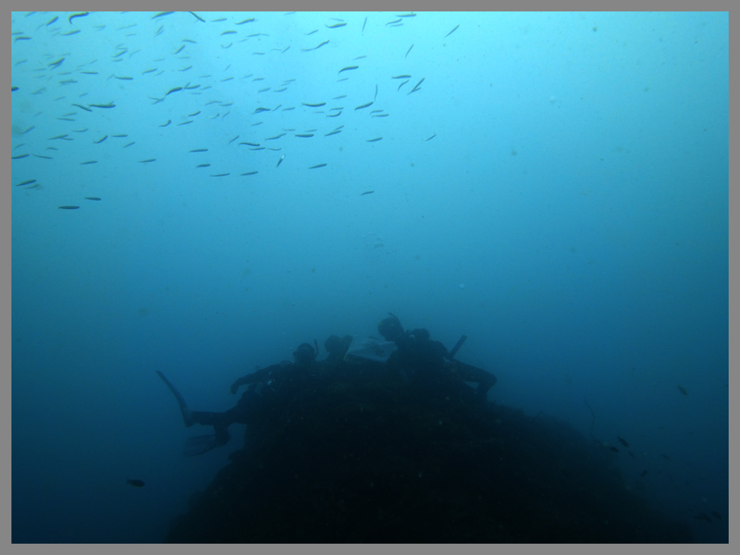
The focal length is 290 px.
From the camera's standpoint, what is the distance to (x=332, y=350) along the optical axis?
790cm

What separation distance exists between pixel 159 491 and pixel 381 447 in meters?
24.1

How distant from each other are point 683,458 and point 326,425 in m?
28.1

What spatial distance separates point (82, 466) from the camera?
99.2 ft

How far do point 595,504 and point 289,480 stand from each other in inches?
200

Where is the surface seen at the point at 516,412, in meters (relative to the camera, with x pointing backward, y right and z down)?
(-7.30, 3.70, 3.40)

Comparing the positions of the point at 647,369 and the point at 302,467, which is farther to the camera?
the point at 647,369

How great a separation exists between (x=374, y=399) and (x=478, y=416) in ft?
6.60

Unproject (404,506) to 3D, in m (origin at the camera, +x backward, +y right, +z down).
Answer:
(-3.93, 0.47, 3.11)

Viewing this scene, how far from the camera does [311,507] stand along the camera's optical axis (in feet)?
13.8

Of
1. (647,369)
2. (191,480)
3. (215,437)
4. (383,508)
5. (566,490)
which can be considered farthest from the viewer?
(647,369)

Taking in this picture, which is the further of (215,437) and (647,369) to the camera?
(647,369)

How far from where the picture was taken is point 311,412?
555 centimetres

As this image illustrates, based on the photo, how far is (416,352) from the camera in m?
6.14

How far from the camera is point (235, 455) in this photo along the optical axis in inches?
249

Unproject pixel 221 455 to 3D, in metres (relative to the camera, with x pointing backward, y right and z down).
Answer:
(-15.51, -7.97, 9.56)

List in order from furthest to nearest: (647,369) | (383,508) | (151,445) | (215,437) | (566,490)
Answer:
1. (647,369)
2. (151,445)
3. (215,437)
4. (566,490)
5. (383,508)

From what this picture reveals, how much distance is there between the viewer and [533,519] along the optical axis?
386 centimetres

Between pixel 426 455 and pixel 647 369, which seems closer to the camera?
pixel 426 455

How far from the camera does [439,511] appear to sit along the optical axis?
3820 mm

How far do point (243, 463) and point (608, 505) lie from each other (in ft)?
21.7

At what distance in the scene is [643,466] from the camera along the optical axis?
16062 mm

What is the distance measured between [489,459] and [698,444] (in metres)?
30.4
